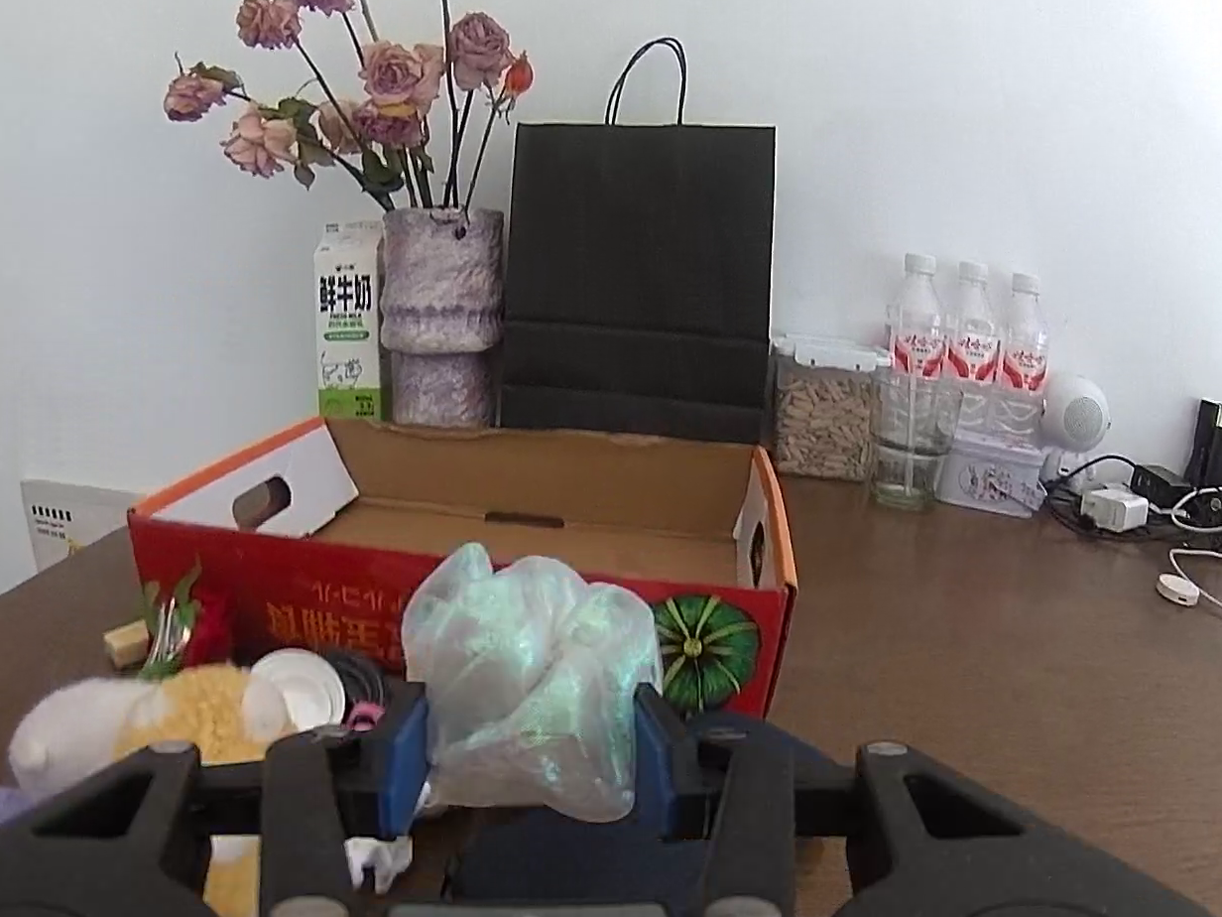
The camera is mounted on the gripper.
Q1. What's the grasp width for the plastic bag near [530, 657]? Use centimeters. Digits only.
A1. 4.3

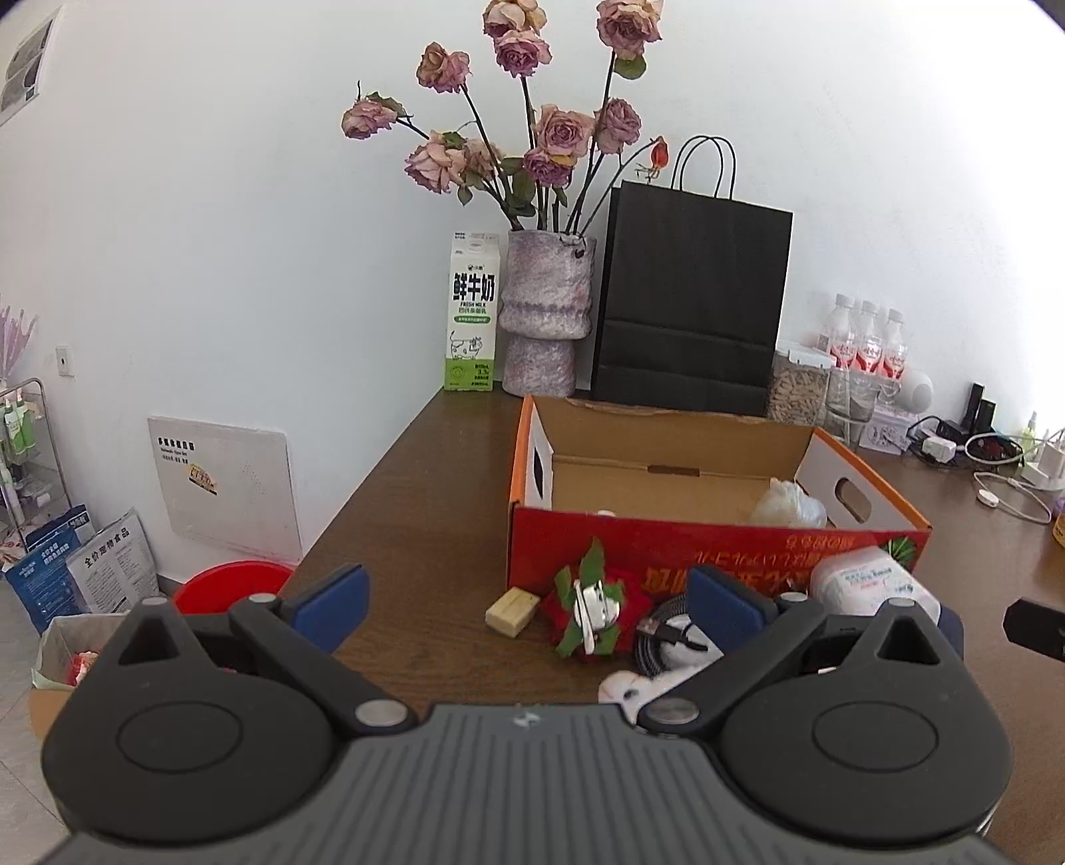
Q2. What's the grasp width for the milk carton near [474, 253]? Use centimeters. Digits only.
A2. 6.8

